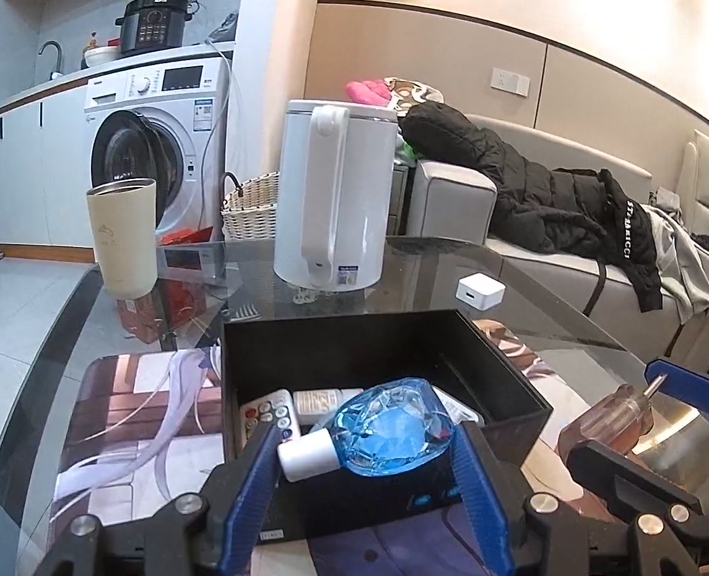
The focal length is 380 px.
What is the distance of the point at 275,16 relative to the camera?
3.201 feet

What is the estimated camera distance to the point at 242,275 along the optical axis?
18.73 inches

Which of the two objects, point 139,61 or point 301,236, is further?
point 139,61

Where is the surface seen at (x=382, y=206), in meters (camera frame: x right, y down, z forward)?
(0.033, -0.100, 0.458)

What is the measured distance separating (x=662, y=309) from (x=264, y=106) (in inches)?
58.23

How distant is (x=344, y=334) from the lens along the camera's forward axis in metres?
0.26

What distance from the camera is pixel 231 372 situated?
8.84 inches

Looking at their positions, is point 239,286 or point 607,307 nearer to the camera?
point 239,286

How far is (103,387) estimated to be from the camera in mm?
258

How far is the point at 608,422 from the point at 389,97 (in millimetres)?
1425

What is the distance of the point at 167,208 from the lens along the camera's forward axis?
1221 mm

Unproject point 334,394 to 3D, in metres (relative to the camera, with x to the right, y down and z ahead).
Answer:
(-0.014, 0.074, 0.257)

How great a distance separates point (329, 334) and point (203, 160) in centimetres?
111.7

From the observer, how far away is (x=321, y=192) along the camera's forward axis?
0.36 meters

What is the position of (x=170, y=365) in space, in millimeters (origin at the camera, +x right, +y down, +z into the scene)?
(-160, 63, 297)

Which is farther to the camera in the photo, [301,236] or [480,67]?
[480,67]

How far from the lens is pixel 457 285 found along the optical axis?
0.52 meters

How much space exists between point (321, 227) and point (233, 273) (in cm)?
17.0

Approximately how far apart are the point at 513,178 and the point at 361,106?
0.92m

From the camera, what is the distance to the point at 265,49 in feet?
3.33

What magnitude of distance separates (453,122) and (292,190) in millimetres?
873

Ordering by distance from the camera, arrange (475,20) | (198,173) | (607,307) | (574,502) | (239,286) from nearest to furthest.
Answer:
1. (574,502)
2. (239,286)
3. (607,307)
4. (198,173)
5. (475,20)

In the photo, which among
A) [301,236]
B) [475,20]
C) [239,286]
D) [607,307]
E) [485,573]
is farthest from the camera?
[475,20]
